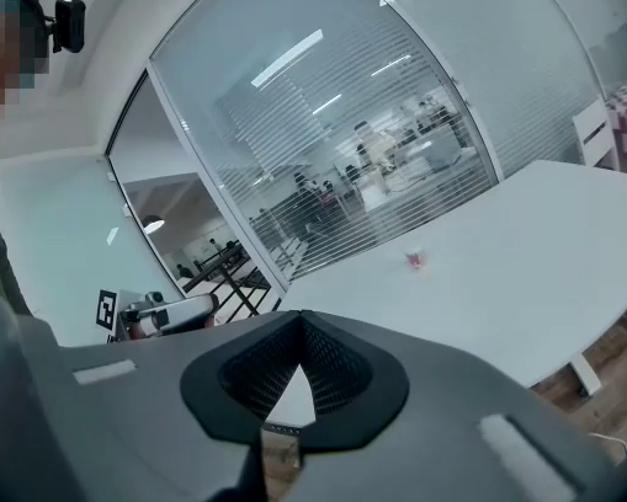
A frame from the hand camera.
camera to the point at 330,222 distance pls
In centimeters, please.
Approx. 74.8 cm.
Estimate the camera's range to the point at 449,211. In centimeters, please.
Approx. 60.8 cm.
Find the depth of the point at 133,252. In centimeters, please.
Approx. 103.3 cm.
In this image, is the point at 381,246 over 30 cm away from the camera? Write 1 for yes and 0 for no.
1
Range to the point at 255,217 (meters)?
Approx. 0.817 m.
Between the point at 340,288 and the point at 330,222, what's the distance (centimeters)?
Approx. 27.3 cm.
